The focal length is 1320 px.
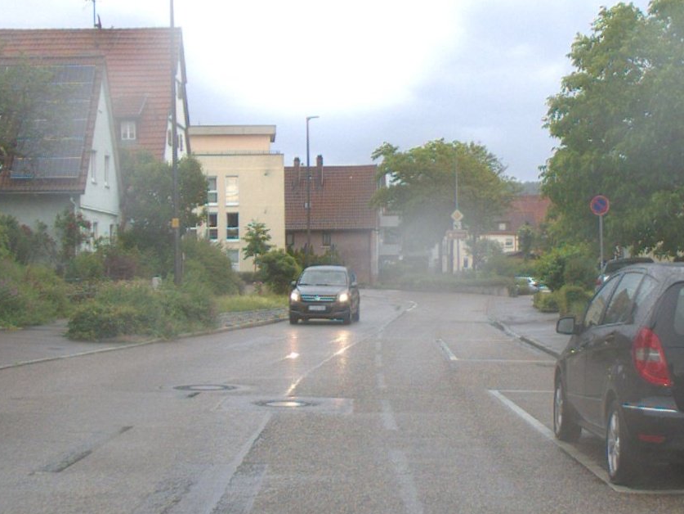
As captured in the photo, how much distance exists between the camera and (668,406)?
9.24 m

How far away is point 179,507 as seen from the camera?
8.41 metres

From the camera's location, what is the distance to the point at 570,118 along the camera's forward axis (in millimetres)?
37454

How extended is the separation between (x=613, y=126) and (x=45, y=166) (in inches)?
763

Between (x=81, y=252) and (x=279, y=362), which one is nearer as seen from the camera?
(x=279, y=362)

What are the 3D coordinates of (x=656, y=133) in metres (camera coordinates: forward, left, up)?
(35.03, -8.37, 3.12)

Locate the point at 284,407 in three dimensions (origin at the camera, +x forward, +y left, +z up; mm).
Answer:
(14361, 621, -1558)

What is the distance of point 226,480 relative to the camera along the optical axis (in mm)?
9554

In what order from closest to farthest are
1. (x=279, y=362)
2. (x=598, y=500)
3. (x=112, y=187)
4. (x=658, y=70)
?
(x=598, y=500) → (x=279, y=362) → (x=658, y=70) → (x=112, y=187)

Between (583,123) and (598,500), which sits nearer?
(598,500)

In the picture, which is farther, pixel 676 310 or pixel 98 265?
pixel 98 265

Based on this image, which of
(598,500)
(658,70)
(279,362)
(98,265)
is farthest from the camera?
(98,265)

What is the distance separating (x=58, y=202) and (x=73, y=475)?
3614 cm

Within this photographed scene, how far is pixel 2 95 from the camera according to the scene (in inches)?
1434

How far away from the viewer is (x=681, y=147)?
35340 millimetres

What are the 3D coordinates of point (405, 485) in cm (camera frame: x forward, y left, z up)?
(945, -46, -156)

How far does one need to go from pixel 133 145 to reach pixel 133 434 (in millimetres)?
51408

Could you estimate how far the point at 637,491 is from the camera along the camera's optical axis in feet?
30.2

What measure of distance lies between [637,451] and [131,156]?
1810 inches

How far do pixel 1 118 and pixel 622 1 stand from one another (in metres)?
17.7

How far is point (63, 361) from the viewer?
823 inches

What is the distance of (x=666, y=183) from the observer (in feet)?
118

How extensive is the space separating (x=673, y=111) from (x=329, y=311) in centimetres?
1103
